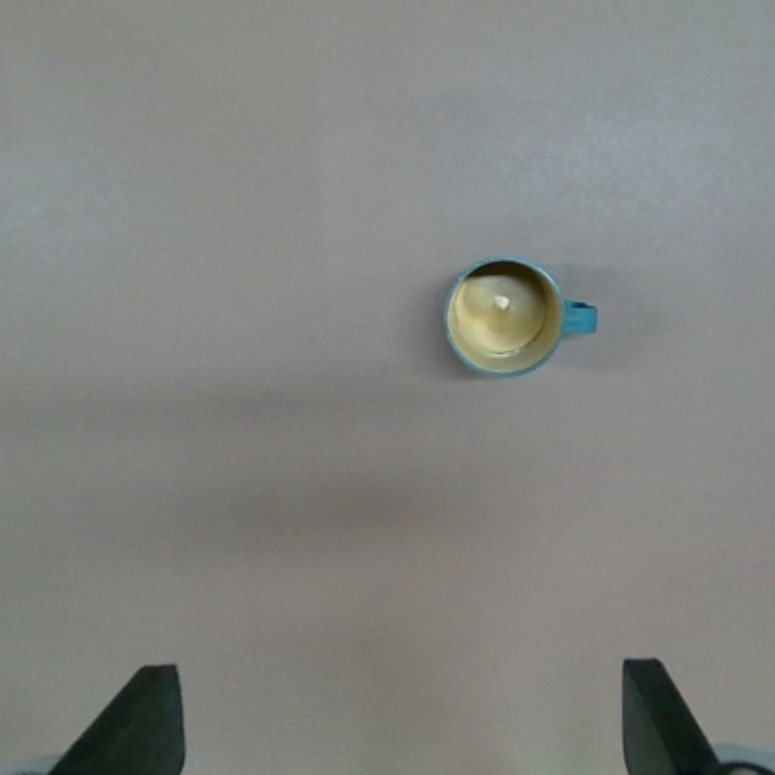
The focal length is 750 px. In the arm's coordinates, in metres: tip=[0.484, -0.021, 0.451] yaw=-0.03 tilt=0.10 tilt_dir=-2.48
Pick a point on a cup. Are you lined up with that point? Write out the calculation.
Cup: pixel (510, 316)
Where the gripper would land: (474, 377)
Offset right in the image ≈ 0.029 m
Offset up in the image ≈ 0.049 m
Image right, in the arm's axes = (cos(yaw), sin(yaw)) = (cos(-0.03), sin(-0.03)) = (1.000, -0.030)
Image up, in the arm's axes = (-sin(yaw), cos(yaw)) = (0.030, 1.000)
Move = offset right × image right + offset up × image up = 0.029 × (1.000, -0.030) + 0.049 × (0.030, 1.000) = (0.030, 0.048) m
New position = tip + move = (0.484, -0.021) + (0.030, 0.048) = (0.514, 0.027) m
Distance to move = √(0.030² + 0.048²) = 0.057 m
Lined up (within 0.02 m)? 0.057 ≥ 0.02, so no
